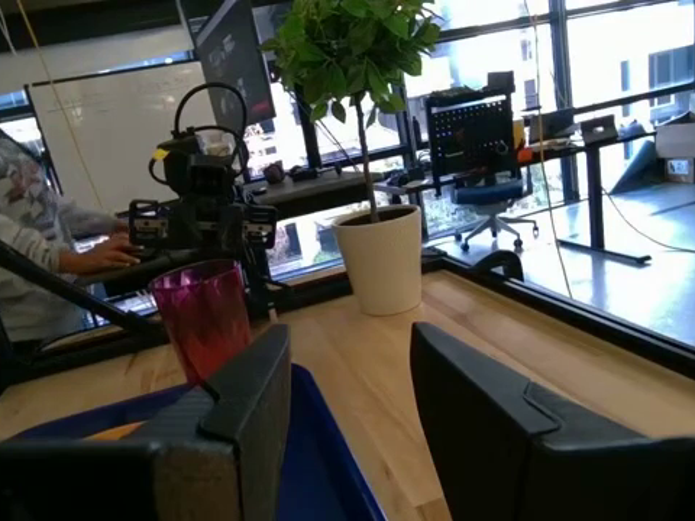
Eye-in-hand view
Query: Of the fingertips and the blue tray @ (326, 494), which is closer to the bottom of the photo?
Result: the blue tray @ (326, 494)
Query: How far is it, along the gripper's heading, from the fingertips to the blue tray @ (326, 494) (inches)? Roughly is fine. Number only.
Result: 7
